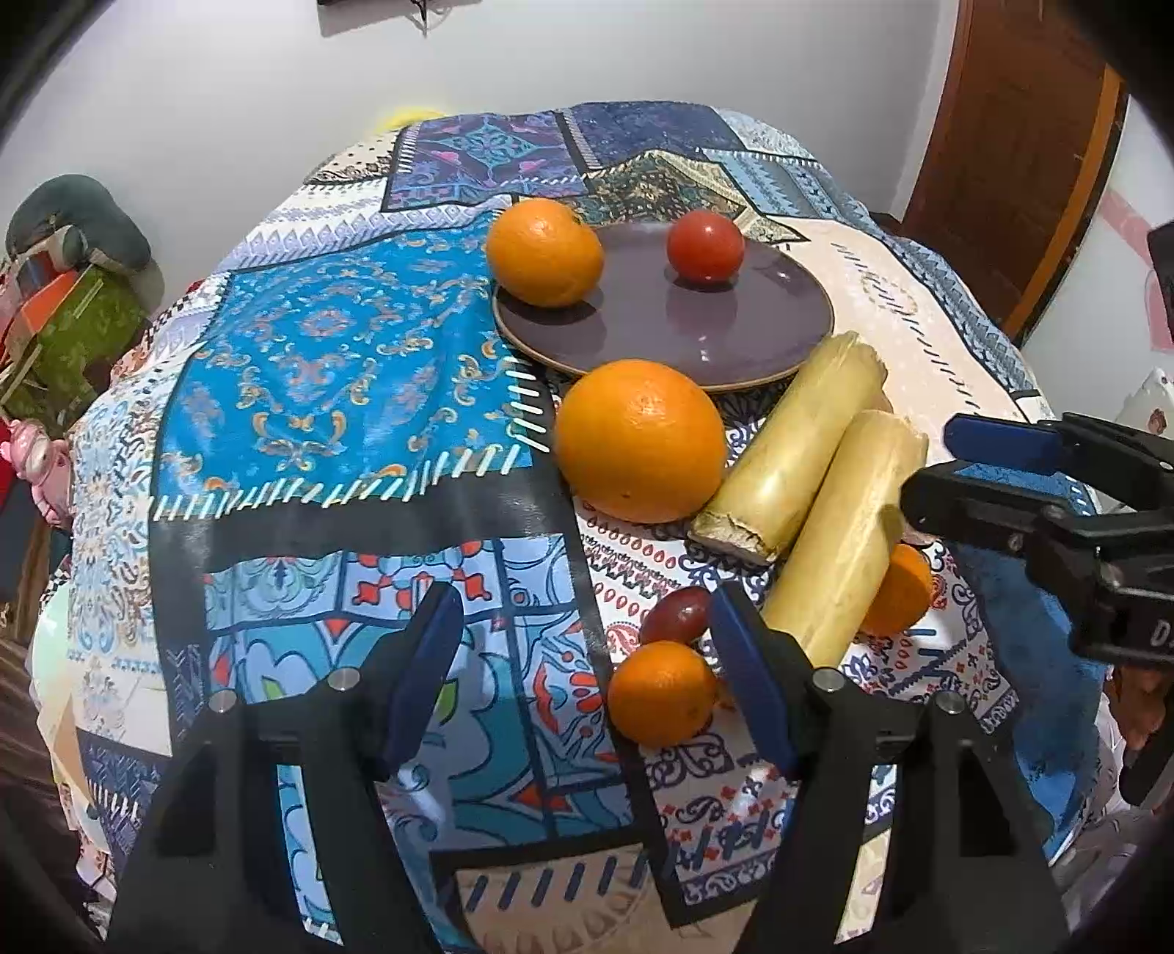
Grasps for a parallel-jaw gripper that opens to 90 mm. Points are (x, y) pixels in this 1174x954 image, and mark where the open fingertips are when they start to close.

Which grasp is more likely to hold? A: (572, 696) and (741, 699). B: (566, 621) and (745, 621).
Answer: A

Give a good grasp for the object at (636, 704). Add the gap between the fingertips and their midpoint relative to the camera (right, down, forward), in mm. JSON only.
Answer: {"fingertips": [[613, 627], [702, 766]], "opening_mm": 56, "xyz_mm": [22, 70, 129]}

